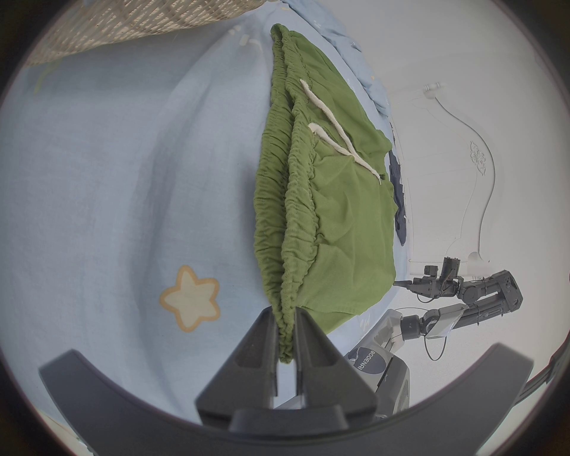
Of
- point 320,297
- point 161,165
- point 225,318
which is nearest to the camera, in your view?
point 161,165

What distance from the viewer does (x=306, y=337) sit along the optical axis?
0.198ft

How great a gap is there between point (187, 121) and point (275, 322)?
0.13 metres

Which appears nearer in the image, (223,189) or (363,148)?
(223,189)

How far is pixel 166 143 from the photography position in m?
0.07

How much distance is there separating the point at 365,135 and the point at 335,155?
4.75 inches

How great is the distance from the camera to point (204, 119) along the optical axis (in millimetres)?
81

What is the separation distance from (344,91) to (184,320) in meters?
0.28

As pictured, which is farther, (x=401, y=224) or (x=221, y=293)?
(x=401, y=224)

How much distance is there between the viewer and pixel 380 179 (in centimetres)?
27.5

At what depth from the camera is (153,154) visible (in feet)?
0.20

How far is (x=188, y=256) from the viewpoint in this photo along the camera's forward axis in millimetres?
75

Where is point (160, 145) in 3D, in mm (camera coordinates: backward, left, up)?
(-64, 68, 45)

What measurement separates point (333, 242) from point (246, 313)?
8.5cm

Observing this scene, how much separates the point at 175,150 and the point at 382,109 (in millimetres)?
992

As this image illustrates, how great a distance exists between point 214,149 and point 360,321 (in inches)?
12.74

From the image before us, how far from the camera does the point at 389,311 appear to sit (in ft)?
1.48

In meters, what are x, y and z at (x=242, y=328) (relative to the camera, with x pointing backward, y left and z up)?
(-0.093, 0.029, -0.069)

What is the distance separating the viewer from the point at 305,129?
0.12 m

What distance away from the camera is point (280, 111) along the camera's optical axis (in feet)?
0.39

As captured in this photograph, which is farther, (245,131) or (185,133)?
(245,131)

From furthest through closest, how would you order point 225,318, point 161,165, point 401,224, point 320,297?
point 401,224
point 320,297
point 225,318
point 161,165

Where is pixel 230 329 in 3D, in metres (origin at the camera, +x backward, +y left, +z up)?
(-0.087, 0.036, -0.066)
